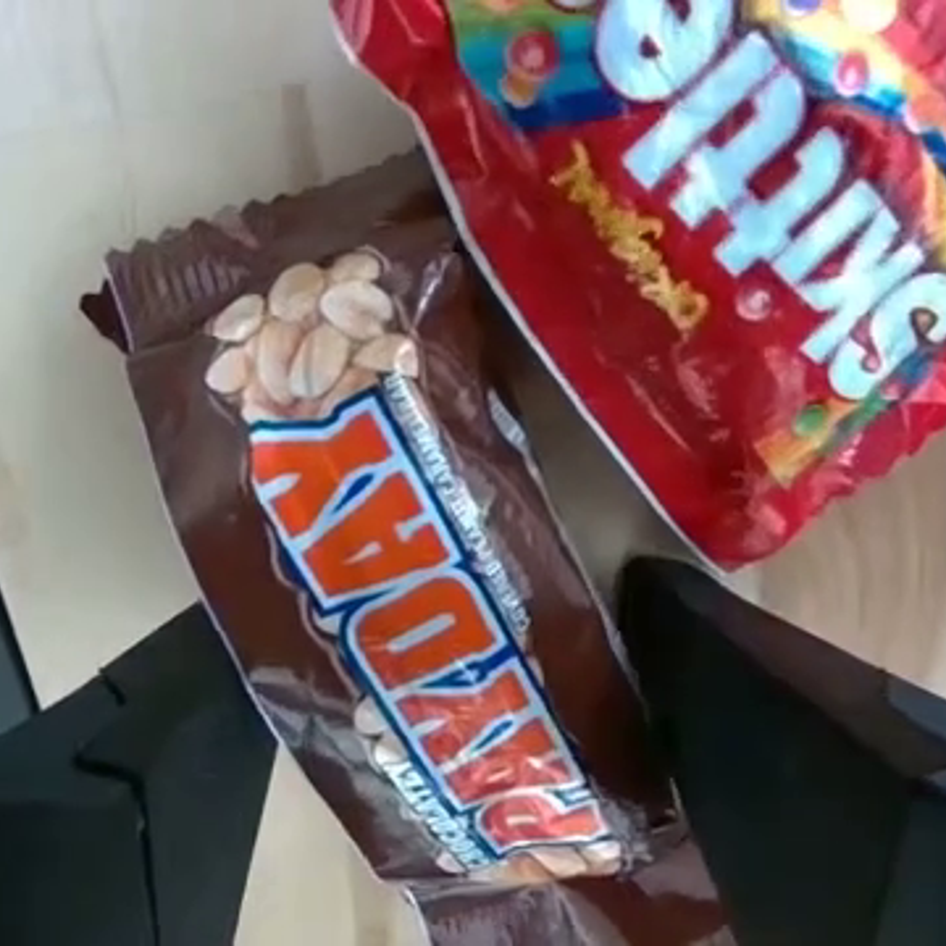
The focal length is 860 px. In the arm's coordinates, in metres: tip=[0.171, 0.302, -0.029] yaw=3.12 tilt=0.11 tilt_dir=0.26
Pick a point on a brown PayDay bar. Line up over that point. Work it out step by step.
Brown PayDay bar: pixel (408, 631)
Spot straight below the gripper: (485, 615)
Offset right in the picture ≈ -0.006 m
Offset up in the picture ≈ 0.015 m
Picture right, in the arm's axes = (cos(yaw), sin(yaw)) = (cos(3.12), sin(3.12)) = (-1.000, 0.022)
Picture up, in the arm's axes = (-sin(yaw), cos(yaw)) = (-0.022, -1.000)
Move = offset right × picture right + offset up × picture up = -0.006 × (-1.000, 0.022) + 0.015 × (-0.022, -1.000) = (0.006, -0.015) m
Target = tip + move = (0.171, 0.302) + (0.006, -0.015) = (0.177, 0.287) m
Distance to move = √(0.006² + (-0.015)²) = 0.016 m
Lined up before moving (within 0.02 m)? 0.016 < 0.02, so yes
